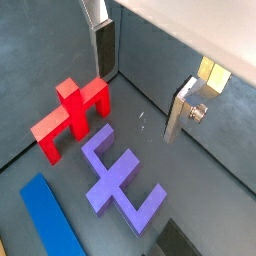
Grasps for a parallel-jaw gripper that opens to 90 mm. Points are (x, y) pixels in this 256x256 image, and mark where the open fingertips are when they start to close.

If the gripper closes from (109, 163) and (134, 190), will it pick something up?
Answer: Yes

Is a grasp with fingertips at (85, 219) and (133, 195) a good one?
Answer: Yes

